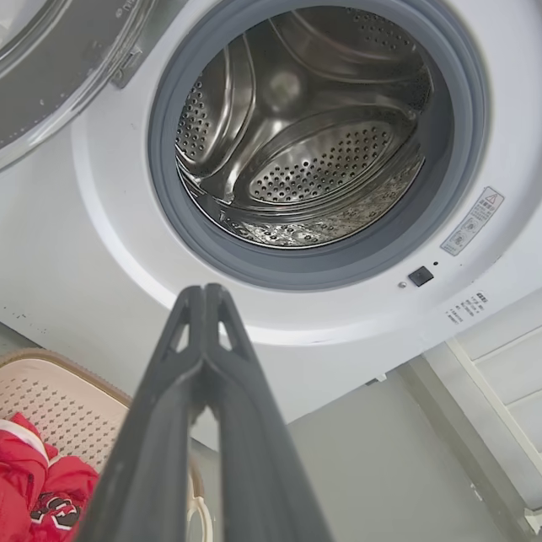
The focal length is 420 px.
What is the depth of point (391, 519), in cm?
106.2
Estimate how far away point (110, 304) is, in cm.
55.4
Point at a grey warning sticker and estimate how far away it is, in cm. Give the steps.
Location: (485, 206)
Edges: (449, 253), (497, 191)
Size in the image = √((497 − 449)² + (253 − 191)²) = 78 px
Physical size ≈ 8.2 cm
Depth = focal length × physical size / size in the image = 420 × 8.2 / 78 = 44.2 cm
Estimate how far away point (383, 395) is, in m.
1.458
